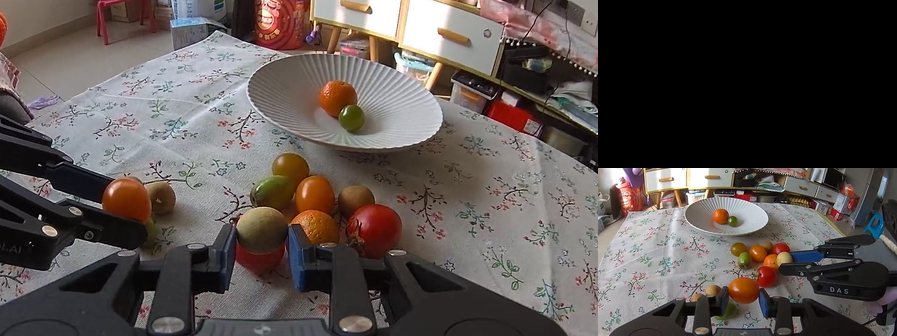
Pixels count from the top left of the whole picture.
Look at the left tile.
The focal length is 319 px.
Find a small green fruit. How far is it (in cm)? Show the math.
Location: (352, 117)
Endpoints: (343, 128), (361, 108)
Apparent size = sqrt((361 - 343)^2 + (128 - 108)^2) = 27 px
Physical size: about 2.8 cm
Distance from the camera = focal length * physical size / apparent size = 319 * 2.8 / 27 = 33.1 cm
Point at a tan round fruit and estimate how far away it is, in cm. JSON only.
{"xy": [263, 229], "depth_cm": 14.6}
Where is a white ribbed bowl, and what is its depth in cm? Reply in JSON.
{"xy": [392, 107], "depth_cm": 33.8}
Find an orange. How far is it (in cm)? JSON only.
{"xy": [338, 98], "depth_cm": 32.5}
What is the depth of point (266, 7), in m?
1.344
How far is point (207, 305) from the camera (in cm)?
18.3
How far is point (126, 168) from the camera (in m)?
0.285
